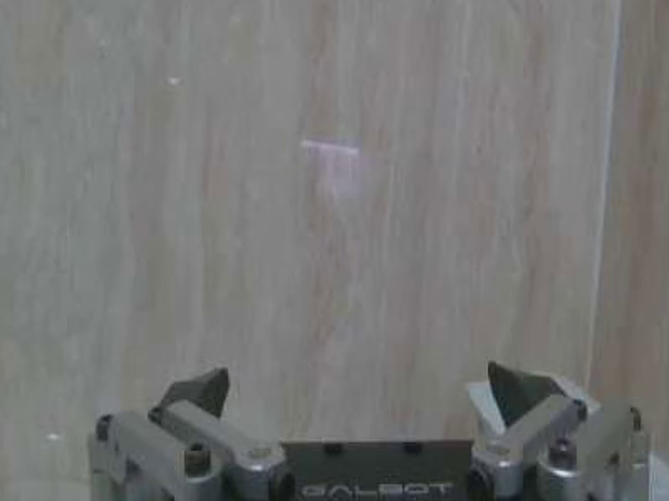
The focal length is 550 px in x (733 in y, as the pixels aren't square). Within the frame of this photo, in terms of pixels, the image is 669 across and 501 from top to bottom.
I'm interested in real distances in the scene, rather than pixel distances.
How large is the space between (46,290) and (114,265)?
0.062m

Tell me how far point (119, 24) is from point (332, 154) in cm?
21.6

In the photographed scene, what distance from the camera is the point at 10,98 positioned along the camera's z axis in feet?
1.590

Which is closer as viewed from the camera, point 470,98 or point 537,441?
point 537,441

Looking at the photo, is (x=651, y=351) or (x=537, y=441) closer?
(x=537, y=441)

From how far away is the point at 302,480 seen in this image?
0.129 m

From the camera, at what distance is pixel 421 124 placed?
51.0 centimetres

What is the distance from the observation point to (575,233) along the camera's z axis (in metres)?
0.516

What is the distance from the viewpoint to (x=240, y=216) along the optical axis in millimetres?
497

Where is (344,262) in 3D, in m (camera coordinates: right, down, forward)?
(0.010, 0.007, 0.502)

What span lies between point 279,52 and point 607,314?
365 mm

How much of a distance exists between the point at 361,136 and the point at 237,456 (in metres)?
0.400

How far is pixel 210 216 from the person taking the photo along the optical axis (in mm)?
495

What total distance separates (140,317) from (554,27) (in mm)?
445

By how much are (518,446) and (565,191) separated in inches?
17.03

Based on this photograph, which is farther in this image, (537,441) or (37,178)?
(37,178)

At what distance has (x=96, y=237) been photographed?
1.604ft

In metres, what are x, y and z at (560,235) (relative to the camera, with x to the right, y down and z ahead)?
(0.218, -0.011, 0.515)

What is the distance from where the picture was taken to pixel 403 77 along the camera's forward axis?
0.510 m

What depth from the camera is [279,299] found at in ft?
1.632

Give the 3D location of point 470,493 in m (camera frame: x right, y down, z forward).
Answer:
(0.031, 0.041, 0.124)
